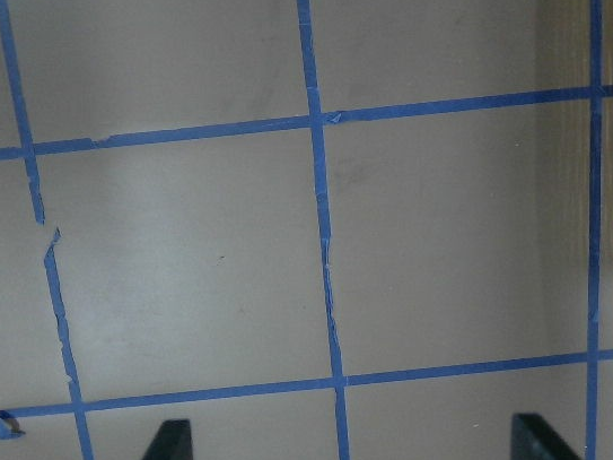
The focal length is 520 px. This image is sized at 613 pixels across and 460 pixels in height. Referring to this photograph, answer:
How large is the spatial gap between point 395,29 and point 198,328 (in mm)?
309

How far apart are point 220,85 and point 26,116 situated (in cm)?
16.5

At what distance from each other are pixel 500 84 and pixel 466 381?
0.269m

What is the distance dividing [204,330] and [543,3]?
40.1cm

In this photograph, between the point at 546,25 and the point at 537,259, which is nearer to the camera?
the point at 546,25

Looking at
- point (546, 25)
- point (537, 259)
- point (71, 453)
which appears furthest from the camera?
point (71, 453)

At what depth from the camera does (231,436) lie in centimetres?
49.8

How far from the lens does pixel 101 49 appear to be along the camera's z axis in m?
0.432

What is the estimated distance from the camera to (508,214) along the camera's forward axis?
1.511 feet

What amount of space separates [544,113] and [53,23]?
0.413 m

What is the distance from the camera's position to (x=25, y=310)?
47.2cm

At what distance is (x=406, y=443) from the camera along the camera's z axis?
501 mm

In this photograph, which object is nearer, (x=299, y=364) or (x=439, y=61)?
(x=439, y=61)

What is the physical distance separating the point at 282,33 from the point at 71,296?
0.294 metres

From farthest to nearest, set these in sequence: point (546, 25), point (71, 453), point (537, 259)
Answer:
1. point (71, 453)
2. point (537, 259)
3. point (546, 25)

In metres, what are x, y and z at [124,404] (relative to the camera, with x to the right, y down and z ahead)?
(-0.171, 0.163, 0.490)

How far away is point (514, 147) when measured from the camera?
17.72 inches

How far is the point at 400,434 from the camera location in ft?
1.637

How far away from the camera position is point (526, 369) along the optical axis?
48.8 cm

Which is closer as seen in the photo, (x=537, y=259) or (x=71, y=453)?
(x=537, y=259)

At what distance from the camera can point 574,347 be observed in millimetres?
485

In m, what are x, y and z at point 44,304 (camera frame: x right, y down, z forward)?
(-0.236, 0.067, 0.471)

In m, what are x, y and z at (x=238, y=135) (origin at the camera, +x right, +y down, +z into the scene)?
(-0.057, -0.080, 0.446)
